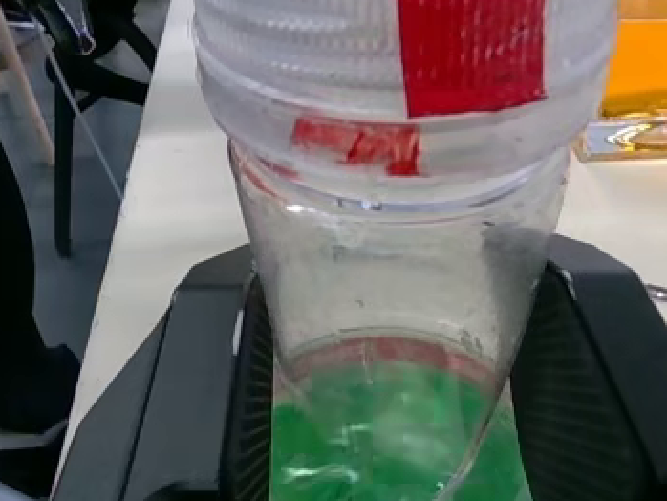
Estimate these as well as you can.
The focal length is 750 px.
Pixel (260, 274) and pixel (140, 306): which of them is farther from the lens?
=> pixel (140, 306)
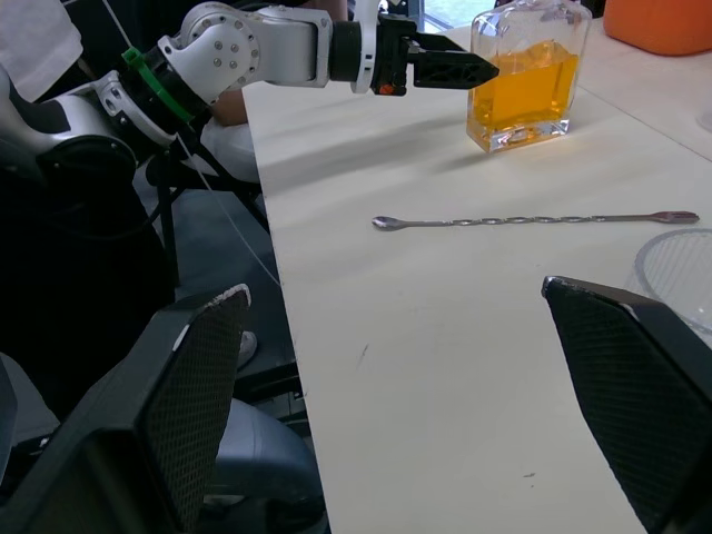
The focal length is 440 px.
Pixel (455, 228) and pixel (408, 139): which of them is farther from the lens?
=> pixel (408, 139)
